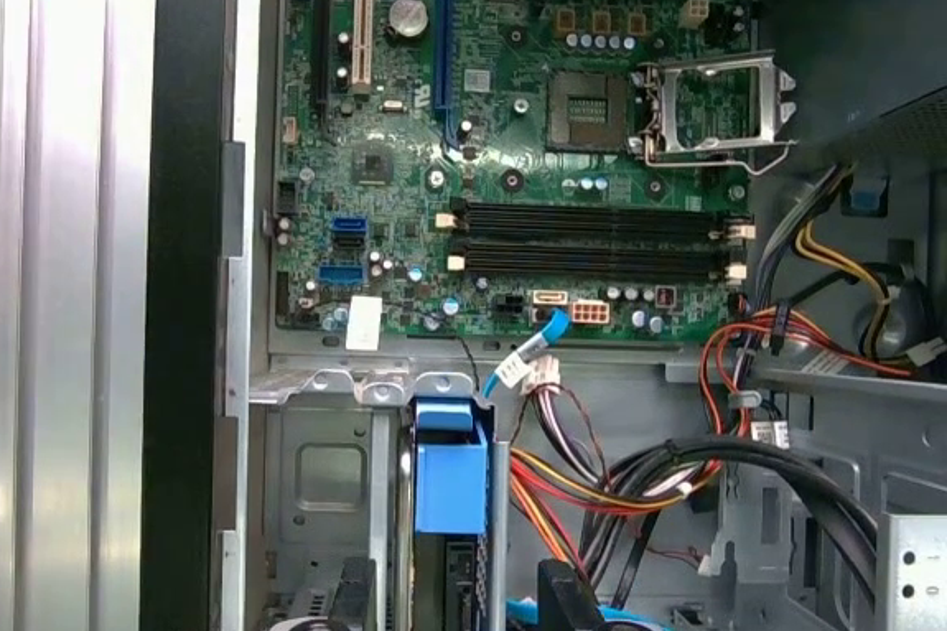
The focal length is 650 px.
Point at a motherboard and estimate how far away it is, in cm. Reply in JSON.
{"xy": [473, 180], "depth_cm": 33.9}
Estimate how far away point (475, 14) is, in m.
0.340
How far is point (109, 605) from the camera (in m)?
0.350
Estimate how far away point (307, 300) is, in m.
0.329
